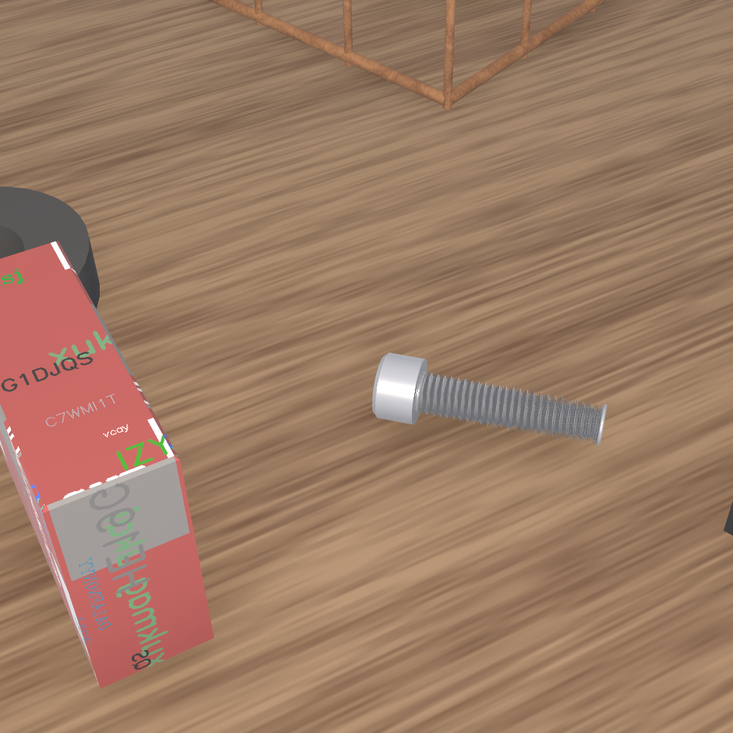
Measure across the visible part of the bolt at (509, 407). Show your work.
Real size ≈ 6.2 cm
Opposite edges: (375, 384), (603, 424)
Size in the image = √((603 - 375)² + (424 - 384)²) = 231 px
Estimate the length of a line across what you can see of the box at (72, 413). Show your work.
Real size ≈ 10.3 cm
Opposite edges: (7, 256), (174, 655)
Size in the image = √((174 - 7)² + (655 - 256)²) = 433 px
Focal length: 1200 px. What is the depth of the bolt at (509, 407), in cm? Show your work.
Depth = focal length × real size / size in the image = 1200 × 6.2 / 231 = 32.2 cm
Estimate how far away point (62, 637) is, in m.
0.290
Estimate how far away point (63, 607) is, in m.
0.296
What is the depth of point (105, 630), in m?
0.266
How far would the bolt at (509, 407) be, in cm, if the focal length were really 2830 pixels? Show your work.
Depth = focal length × real size / size in the image = 2830 × 6.2 / 231 = 76.0 cm
